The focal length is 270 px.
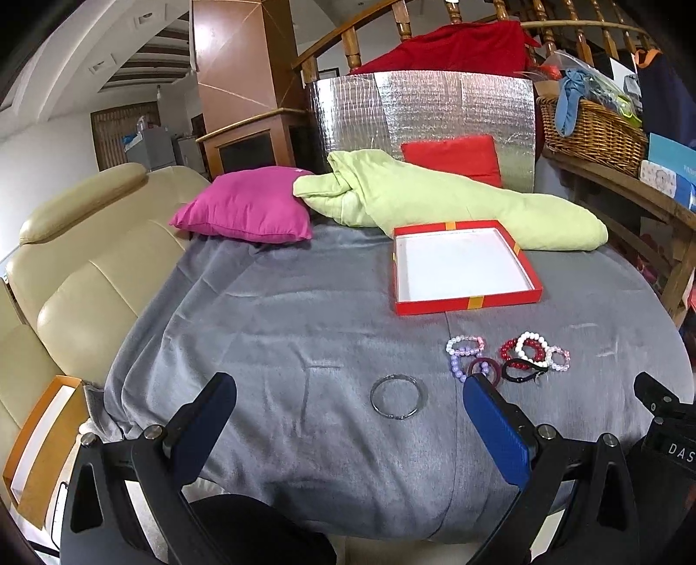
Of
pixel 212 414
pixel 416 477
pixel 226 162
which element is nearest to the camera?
pixel 212 414

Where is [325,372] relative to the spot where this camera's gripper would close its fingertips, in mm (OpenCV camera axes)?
(-30, 66, 223)

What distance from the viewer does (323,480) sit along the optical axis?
9.88 inches

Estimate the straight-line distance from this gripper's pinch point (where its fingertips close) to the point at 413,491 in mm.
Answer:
208

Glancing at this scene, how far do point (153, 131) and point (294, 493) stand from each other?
4972 millimetres

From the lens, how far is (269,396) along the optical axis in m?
0.337

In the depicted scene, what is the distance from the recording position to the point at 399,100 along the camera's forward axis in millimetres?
890

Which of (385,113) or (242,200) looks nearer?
(242,200)

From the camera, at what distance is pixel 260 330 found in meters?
0.448

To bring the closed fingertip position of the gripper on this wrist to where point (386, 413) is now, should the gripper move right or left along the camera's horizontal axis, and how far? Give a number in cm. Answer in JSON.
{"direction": "right", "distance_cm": 4.6}

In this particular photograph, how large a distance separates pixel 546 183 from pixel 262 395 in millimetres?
1405

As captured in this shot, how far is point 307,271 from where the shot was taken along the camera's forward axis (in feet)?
1.972

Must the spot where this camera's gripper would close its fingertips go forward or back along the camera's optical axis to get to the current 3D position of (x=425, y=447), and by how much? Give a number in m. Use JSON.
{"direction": "forward", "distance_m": 0.121}

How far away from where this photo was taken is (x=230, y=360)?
15.69 inches

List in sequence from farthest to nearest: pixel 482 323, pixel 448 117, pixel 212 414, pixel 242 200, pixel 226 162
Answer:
pixel 226 162 → pixel 448 117 → pixel 242 200 → pixel 482 323 → pixel 212 414

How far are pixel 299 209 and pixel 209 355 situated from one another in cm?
43.3

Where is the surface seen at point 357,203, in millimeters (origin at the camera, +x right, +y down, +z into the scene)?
(24, -232, 624)

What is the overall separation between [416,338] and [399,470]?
0.193m

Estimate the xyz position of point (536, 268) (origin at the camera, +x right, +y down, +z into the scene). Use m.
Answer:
(0.413, -0.065, 0.477)

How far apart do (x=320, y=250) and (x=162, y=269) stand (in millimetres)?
435

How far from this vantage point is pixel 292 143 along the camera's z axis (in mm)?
964

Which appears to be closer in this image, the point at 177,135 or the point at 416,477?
the point at 416,477

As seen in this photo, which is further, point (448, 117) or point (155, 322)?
point (448, 117)

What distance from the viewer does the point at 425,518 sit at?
0.206 metres

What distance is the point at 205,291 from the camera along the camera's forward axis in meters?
0.569

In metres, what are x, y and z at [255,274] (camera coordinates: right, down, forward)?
(-0.228, -0.059, 0.634)

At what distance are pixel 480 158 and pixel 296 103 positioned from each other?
2.725 feet
